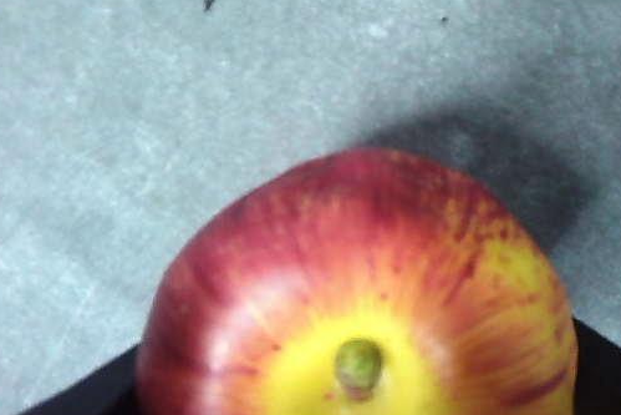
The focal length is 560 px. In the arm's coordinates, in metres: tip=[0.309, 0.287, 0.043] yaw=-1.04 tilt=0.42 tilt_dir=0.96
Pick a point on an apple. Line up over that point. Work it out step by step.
Apple: pixel (361, 338)
Spot straight below the gripper: (375, 320)
Gap right in the picture ≈ 0.006 m, ignoring height (the point only appears left of the landing spot because of the viewpoint)
Gap up in the picture ≈ 0.008 m, ignoring height (the point only appears below the landing spot because of the viewpoint)
Picture right, in the arm's axes = (cos(yaw), sin(yaw)) = (cos(-1.04), sin(-1.04)) = (0.506, -0.862)
Picture up, in the arm's axes = (-sin(yaw), cos(yaw)) = (0.862, 0.506)
Move = gap right · picture right + gap up · picture up = 0.006 · (0.506, -0.862) + 0.008 · (0.862, 0.506) = (0.010, -0.001) m
Goal = tip + move = (0.309, 0.287) + (0.010, -0.001) = (0.319, 0.286) m
Distance to move = √(0.010² + (-0.001)²) = 0.010 m
Lined up to begin with (within 0.02 m)? 0.010 < 0.02, so yes
